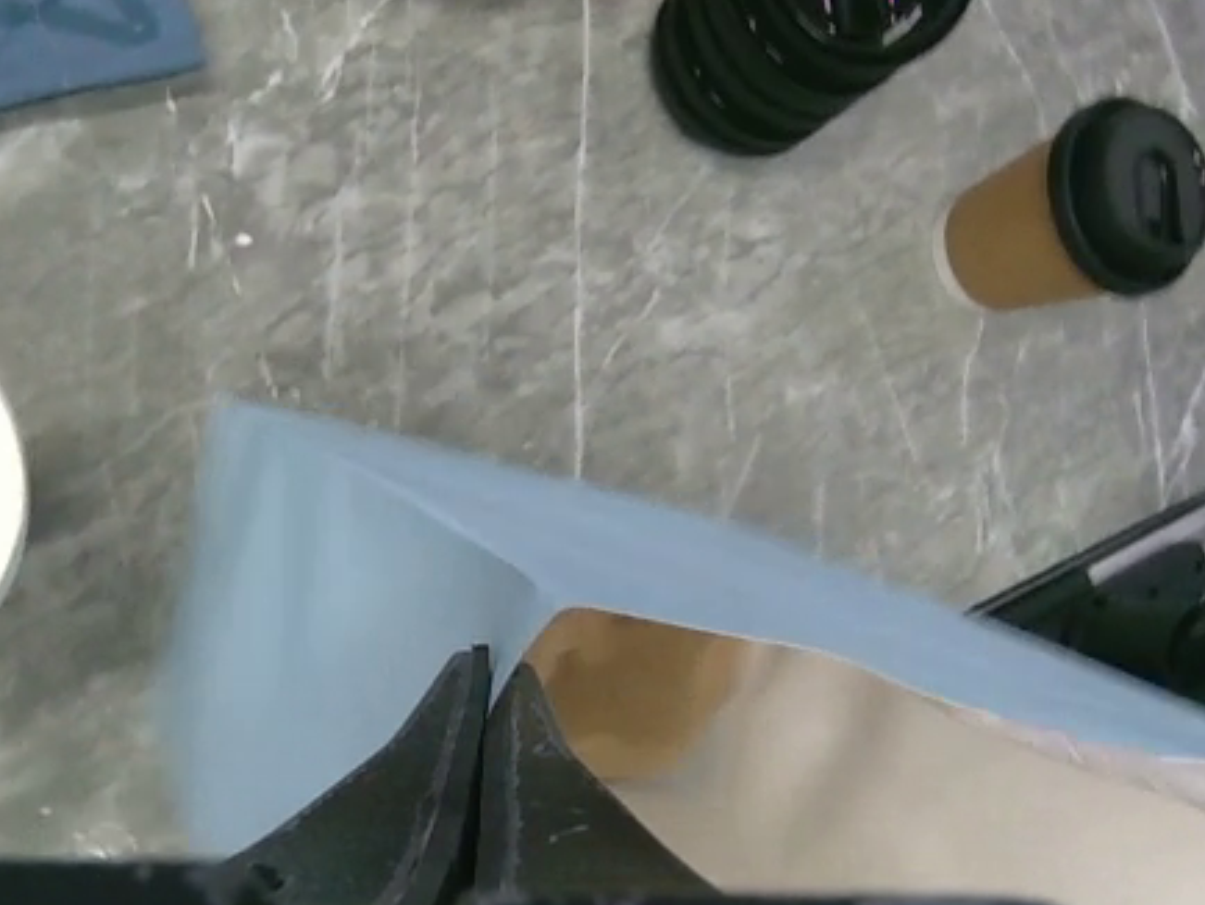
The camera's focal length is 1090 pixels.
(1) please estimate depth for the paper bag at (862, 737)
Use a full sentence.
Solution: From the viewpoint of this photo, the paper bag at (862, 737) is 337 millimeters away.
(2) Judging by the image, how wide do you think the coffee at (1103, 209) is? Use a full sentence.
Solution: The true width of the coffee at (1103, 209) is 78 millimeters.
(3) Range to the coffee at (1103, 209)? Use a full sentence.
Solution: The camera is separated from the coffee at (1103, 209) by 451 millimeters.
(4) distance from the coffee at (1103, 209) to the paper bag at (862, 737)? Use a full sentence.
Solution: As the crow flies, the coffee at (1103, 209) to the paper bag at (862, 737) is 267 millimeters.
